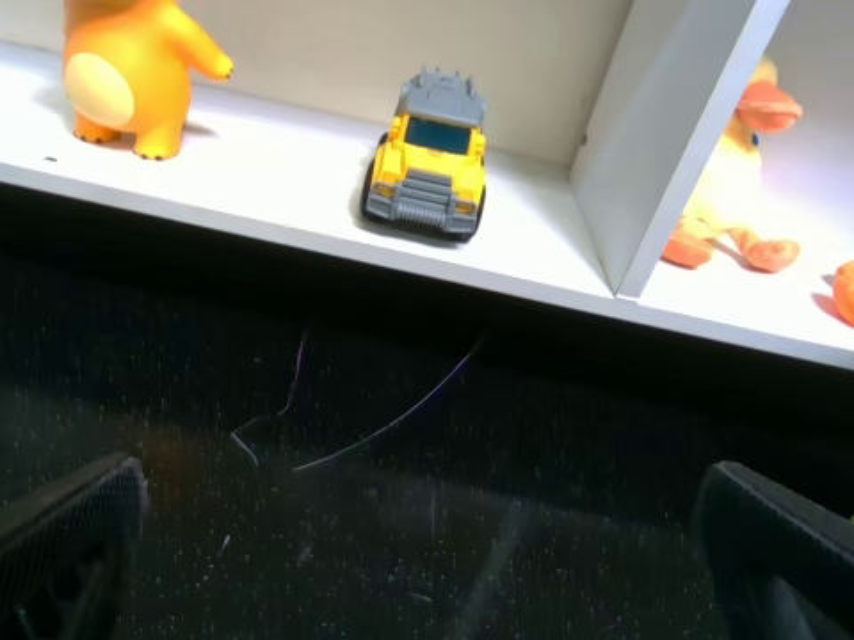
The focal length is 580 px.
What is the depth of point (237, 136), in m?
0.369
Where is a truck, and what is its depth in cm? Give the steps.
Location: (424, 185)
Edge pixels: (382, 139), (484, 164)
Span in pixels = sqrt((484 - 382)^2 + (164 - 139)^2) = 105 px
Actual span: about 5.1 cm
Depth = focal length * actual span / span in pixels = 580 * 5.1 / 105 = 28.2 cm
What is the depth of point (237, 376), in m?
0.327
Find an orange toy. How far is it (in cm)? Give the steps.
Location: (136, 41)
Edge pixels: (64, 80), (226, 80)
Span in pixels = 226 - 64 = 162 px
Actual span: about 8.4 cm
Depth = focal length * actual span / span in pixels = 580 * 8.4 / 162 = 30.1 cm
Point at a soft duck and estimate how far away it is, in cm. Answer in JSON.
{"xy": [728, 189], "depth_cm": 33.5}
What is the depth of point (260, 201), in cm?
30.0
